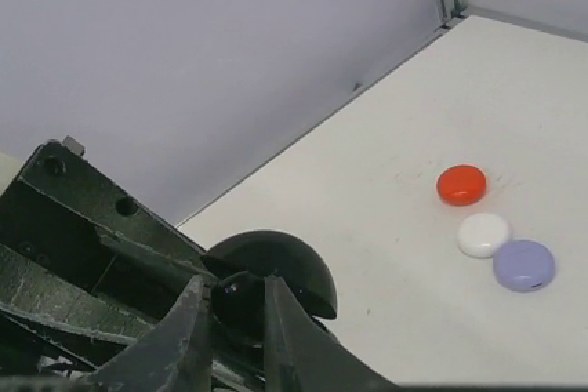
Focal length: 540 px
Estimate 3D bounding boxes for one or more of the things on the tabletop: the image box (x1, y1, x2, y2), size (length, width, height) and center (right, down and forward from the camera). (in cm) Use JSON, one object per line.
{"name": "purple round disc", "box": [493, 240, 556, 293], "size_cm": [4.8, 4.5, 1.8], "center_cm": [20.3, 6.5, 49.1]}
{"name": "white round disc", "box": [457, 213, 512, 258], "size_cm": [4.6, 4.1, 1.7], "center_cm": [18.1, 4.0, 53.0]}
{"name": "red round disc", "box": [436, 164, 487, 206], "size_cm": [4.7, 3.9, 2.2], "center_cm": [17.5, -0.8, 57.9]}

